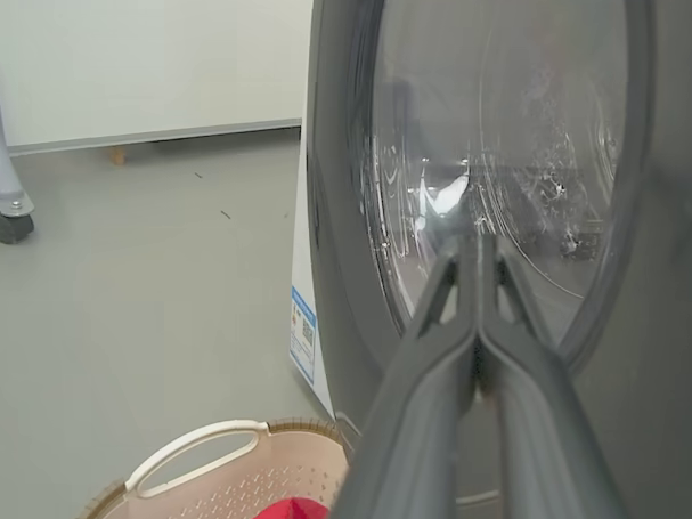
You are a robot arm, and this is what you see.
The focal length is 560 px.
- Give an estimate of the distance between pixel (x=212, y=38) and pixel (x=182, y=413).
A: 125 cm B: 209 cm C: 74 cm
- C: 74 cm
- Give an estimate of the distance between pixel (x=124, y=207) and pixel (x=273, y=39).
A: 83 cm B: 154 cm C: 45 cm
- C: 45 cm
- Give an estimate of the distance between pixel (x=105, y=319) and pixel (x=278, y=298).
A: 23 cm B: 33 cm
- A: 23 cm
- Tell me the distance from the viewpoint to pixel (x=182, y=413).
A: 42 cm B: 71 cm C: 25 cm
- B: 71 cm
